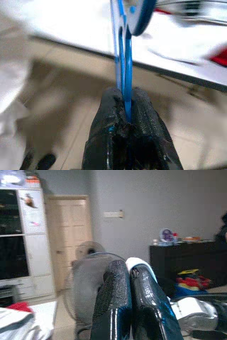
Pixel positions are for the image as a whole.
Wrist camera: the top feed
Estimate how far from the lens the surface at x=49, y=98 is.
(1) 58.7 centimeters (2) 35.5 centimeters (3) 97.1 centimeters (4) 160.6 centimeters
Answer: (3)
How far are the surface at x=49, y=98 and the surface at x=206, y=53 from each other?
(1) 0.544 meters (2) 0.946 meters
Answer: (2)
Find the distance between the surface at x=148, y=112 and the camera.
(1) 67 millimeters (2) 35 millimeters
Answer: (1)
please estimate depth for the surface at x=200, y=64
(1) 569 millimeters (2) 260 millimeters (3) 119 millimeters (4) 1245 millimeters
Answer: (2)
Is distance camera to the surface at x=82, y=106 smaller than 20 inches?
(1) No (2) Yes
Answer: (1)
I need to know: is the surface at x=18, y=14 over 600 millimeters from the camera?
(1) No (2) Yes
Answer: (1)
